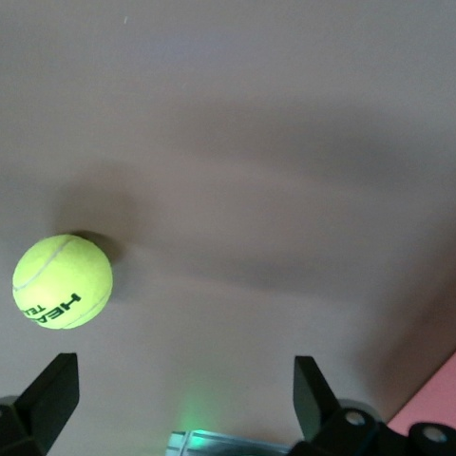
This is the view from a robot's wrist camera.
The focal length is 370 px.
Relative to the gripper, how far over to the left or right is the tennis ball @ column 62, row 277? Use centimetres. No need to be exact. 9 cm left
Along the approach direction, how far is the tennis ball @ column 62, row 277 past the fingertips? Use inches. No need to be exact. about 3 in
